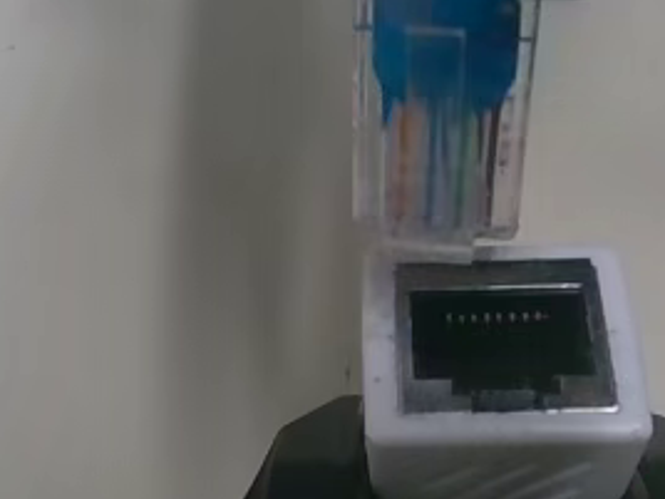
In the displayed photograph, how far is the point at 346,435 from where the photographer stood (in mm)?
83

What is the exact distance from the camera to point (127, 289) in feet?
0.384

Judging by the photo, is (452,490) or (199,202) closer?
(452,490)

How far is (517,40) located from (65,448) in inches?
2.47

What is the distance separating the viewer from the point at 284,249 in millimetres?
121

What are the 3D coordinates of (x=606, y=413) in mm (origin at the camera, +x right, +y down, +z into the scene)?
(20, 12, 71)

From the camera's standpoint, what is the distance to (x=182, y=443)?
0.103 metres

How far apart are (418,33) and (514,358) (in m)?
0.026

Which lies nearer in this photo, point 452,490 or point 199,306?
point 452,490

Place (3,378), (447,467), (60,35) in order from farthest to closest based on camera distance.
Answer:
(60,35)
(3,378)
(447,467)

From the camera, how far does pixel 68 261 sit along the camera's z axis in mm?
121

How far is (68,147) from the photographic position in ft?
0.442

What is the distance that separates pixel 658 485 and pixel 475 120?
0.105 feet

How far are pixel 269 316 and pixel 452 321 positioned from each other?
41 mm

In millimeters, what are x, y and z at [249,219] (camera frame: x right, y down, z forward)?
(-10, -3, 124)

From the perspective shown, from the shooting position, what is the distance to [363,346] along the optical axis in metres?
0.077

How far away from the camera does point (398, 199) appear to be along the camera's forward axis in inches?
3.07
